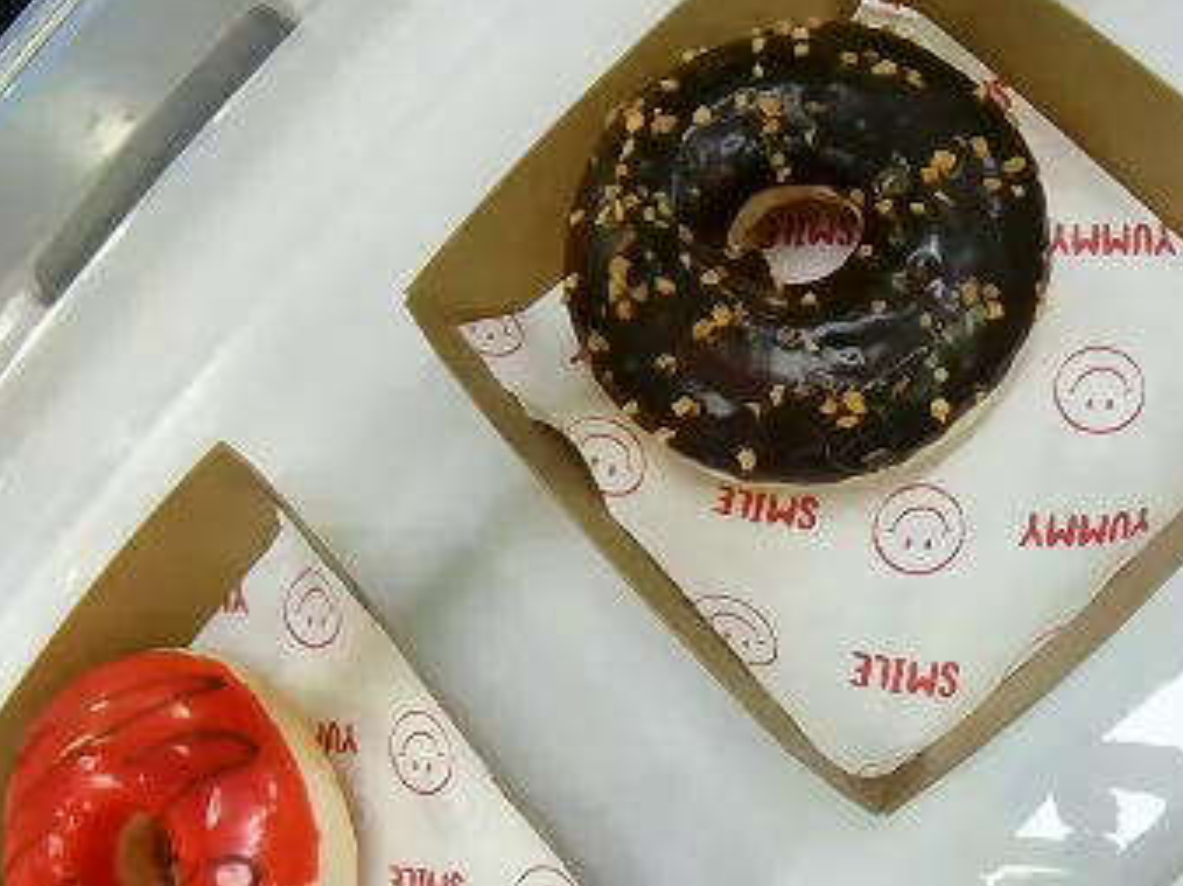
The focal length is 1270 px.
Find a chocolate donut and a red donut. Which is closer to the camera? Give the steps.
Chocolate donut: at (827, 376), depth ≈ 22.0 cm
Red donut: at (173, 779), depth ≈ 24.3 cm
Depths: 22.0 < 24.3
Closer to the camera: chocolate donut
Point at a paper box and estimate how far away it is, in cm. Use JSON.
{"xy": [211, 530], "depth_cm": 26.6}
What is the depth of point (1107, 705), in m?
0.228
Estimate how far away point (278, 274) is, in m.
0.290
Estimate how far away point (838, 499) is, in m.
0.242
